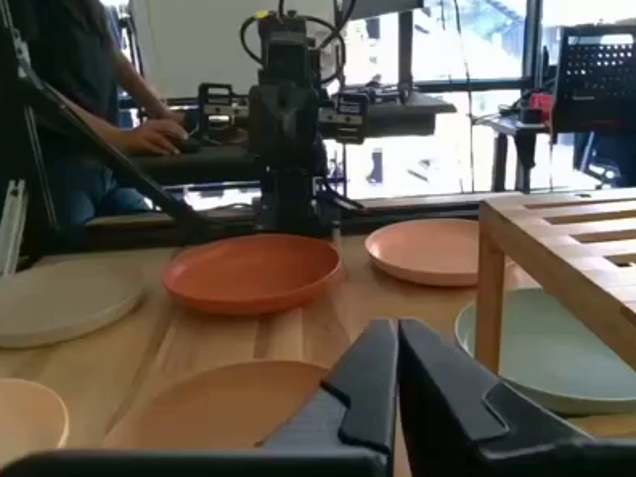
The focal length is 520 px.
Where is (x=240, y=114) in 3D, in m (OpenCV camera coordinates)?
(-0.084, -0.135, 0.580)

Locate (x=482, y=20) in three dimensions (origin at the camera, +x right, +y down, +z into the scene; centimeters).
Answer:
(107.0, -141.5, 334.1)

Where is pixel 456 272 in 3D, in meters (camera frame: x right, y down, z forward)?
(0.152, 0.037, 0.561)

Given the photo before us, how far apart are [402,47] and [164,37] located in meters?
1.74

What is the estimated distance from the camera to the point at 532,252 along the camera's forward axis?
8.83 inches

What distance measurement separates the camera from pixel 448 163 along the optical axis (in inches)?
127.53

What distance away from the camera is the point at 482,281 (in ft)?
0.97

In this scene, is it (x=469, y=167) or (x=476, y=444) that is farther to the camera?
(x=469, y=167)

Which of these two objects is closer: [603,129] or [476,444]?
[476,444]

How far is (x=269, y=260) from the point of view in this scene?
0.66 metres

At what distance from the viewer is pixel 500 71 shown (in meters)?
3.42

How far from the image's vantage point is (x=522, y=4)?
3289 mm

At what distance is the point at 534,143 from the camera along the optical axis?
2.50 meters

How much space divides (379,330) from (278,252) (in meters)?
0.58

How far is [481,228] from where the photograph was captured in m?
0.29

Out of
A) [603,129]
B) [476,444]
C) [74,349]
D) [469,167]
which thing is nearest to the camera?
[476,444]

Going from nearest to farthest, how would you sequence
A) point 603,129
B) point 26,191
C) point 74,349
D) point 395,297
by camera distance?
point 74,349 < point 395,297 < point 26,191 < point 603,129

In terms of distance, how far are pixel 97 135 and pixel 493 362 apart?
0.62 metres

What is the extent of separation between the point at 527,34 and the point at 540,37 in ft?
0.29

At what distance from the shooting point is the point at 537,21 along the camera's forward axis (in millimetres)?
3300

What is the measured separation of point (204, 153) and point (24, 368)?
2.406 feet

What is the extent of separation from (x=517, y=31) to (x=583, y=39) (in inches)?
48.38

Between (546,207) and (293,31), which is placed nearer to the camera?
(546,207)
